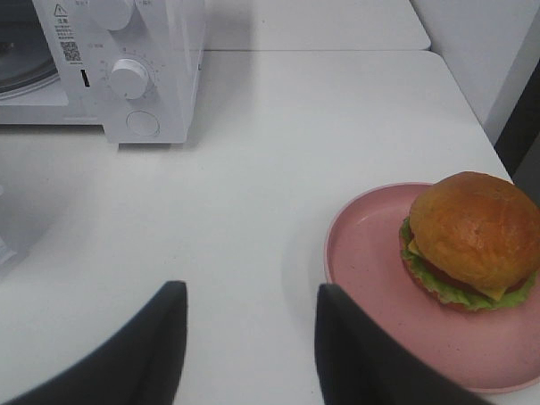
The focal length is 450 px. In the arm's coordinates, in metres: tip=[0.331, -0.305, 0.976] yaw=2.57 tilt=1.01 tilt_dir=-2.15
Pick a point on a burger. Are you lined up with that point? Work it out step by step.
Burger: pixel (470, 239)
Spot straight below the gripper: below the image
Error right in the image ≈ 0.167 m
Error up in the image ≈ 0.129 m
Image right, in the arm's axes = (cos(yaw), sin(yaw)) = (cos(2.57), sin(2.57)) = (-0.841, 0.541)
Image up, in the arm's axes = (-sin(yaw), cos(yaw)) = (-0.541, -0.841)
Move = error right × image right + error up × image up = 0.167 × (-0.841, 0.541) + 0.129 × (-0.541, -0.841) = (-0.210, -0.018) m
Goal = tip + move = (0.331, -0.305) + (-0.210, -0.018) = (0.121, -0.323) m
Length of the move = √((-0.210)² + (-0.018)²) = 0.211 m
Lined up (within 0.02 m)? 0.211 ≥ 0.02, so no
